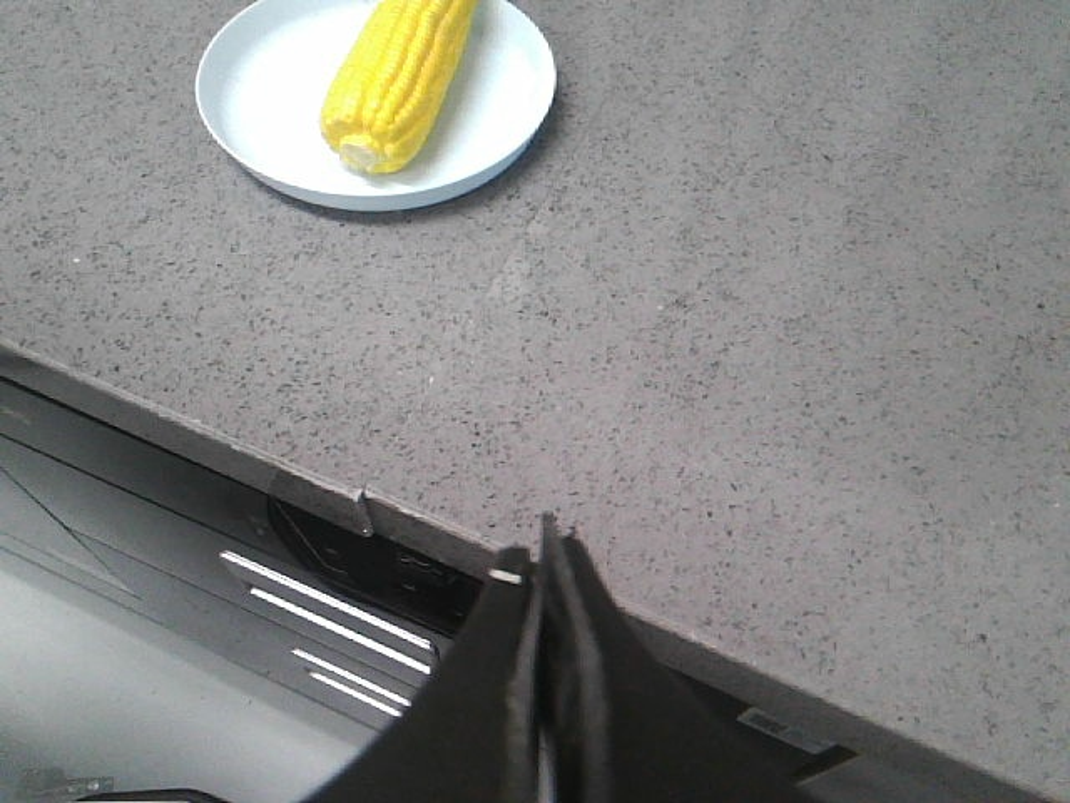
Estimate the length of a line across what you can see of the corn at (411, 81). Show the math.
Real span ≈ 4.8 cm
Edges: (351, 52), (444, 98)
Span in the image = √((444 − 351)² + (98 − 52)²) = 104 px
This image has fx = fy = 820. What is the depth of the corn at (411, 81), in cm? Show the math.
Depth = focal length × real span / span in the image = 820 × 4.8 / 104 = 37.8 cm
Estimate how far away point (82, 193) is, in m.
0.400
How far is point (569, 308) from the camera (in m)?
0.375
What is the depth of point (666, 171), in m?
0.427
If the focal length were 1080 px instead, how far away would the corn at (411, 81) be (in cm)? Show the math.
Depth = focal length × real span / span in the image = 1080 × 4.8 / 104 = 49.8 cm
